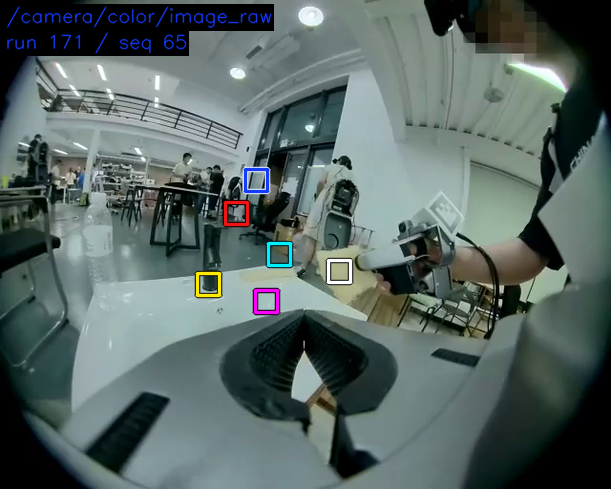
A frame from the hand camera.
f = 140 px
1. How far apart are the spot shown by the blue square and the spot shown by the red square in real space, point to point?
139.4 centimetres
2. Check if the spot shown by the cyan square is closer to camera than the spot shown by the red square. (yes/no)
yes
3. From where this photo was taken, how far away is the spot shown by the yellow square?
33.3 centimetres
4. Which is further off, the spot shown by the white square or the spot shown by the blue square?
the spot shown by the blue square
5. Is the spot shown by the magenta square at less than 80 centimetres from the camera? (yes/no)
yes
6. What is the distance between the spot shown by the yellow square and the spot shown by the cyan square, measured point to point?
207.1 centimetres
